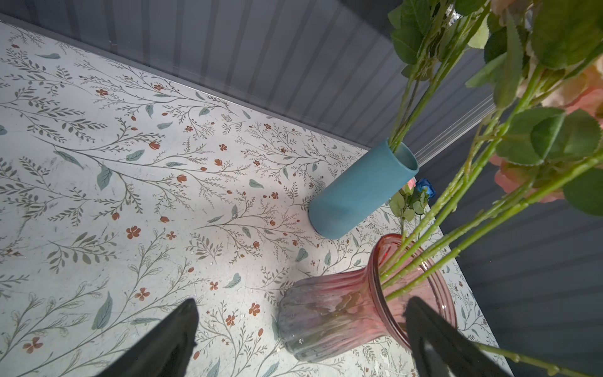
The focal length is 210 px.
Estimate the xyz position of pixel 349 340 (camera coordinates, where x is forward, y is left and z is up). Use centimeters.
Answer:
(23.2, -5.2, -15.7)

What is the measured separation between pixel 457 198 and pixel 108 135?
478 millimetres

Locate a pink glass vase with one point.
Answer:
(342, 313)

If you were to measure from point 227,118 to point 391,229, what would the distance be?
19.76 inches

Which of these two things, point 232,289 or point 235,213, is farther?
point 235,213

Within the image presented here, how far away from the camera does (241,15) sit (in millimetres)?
425

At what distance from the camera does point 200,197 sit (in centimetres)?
36.1

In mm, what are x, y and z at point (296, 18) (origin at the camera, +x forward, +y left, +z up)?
(443, 9, 334)

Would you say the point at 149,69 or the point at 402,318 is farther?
the point at 149,69

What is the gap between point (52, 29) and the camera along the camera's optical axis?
404 mm

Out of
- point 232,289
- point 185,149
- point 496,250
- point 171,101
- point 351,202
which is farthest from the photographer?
point 496,250

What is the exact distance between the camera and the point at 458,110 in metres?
0.695

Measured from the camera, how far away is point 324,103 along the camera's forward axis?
61.3cm

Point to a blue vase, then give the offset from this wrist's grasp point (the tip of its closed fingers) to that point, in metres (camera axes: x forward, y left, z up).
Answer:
[359,193], offset (0.260, -0.097, 0.042)

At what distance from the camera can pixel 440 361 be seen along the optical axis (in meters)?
0.079

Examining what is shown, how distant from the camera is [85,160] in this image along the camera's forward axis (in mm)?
306

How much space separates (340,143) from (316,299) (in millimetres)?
502

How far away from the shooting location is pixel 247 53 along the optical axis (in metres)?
0.483

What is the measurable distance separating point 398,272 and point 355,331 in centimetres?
7.3
